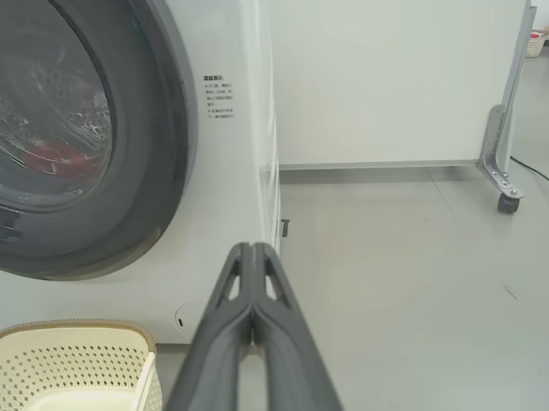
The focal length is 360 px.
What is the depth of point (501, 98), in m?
0.838
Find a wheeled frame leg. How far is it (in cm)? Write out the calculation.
Location: (487, 165)
Endpoints: (487, 120), (507, 212)
Apparent span = √((507 - 487)² + (212 - 120)²) = 94 px
Physical span ≈ 23.3 cm
Distance = focal length · physical span / apparent span = 360 · 23.3 / 94 = 89.2 cm
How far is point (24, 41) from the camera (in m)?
0.402
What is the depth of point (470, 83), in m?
0.831
